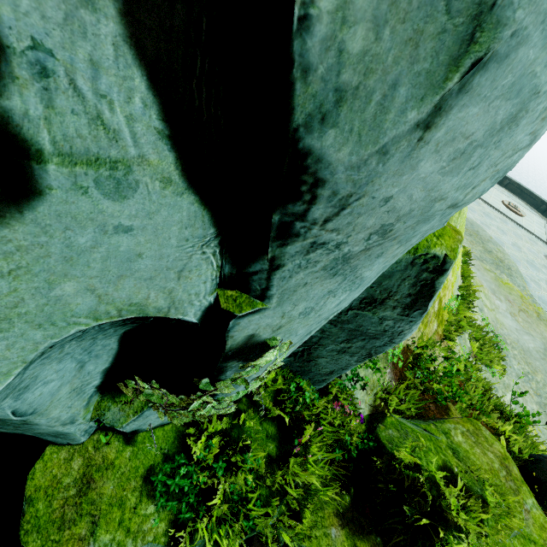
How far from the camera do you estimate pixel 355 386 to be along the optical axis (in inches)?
192

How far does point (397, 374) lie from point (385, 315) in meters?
2.78

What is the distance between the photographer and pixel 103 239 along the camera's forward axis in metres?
1.20

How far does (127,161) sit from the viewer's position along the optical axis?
1.10 metres

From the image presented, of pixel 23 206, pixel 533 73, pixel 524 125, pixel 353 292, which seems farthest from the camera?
pixel 353 292

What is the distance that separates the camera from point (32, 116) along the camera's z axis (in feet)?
3.01

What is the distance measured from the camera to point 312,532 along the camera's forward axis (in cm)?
323

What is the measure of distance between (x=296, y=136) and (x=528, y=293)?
1527cm

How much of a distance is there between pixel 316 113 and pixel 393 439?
4.88 m

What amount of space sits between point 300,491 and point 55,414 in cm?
300

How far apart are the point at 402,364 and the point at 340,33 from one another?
544 centimetres

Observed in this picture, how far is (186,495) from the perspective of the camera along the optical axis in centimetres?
293

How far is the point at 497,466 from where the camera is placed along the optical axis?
414cm

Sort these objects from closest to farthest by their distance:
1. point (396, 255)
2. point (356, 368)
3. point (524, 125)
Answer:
point (524, 125) → point (396, 255) → point (356, 368)

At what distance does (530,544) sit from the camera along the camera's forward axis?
3678 mm

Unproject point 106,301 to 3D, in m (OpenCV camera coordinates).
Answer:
(-0.84, 0.14, 1.37)

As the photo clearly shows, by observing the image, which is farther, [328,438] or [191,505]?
[328,438]

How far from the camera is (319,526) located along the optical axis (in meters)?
3.40

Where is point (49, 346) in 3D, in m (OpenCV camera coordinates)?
(-1.14, 0.37, 1.39)

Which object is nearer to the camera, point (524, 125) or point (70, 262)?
point (70, 262)

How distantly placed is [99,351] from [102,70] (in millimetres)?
1996

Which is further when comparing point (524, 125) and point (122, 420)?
point (122, 420)

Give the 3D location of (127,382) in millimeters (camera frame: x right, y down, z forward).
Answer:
(-1248, 933, 2342)
